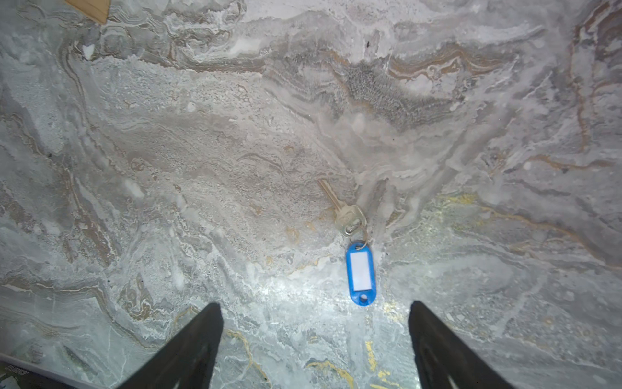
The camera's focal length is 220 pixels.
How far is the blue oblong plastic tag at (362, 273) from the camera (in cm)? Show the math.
True size ≈ 2.2 cm
Opposite edges: (348, 275), (374, 272)
Size in the image = √((374 − 348)² + (275 − 272)²) = 26 px
Distance = focal length × true size / size in the image = 220 × 2.2 / 26 = 18.6 cm
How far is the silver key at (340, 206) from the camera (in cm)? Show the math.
True size ≈ 4.9 cm
Opposite edges: (324, 179), (356, 230)
Size in the image = √((356 − 324)² + (230 − 179)²) = 60 px
Distance = focal length × true size / size in the image = 220 × 4.9 / 60 = 18.0 cm
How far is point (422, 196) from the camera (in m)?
0.172
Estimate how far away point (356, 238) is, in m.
0.185
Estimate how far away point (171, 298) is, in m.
0.237
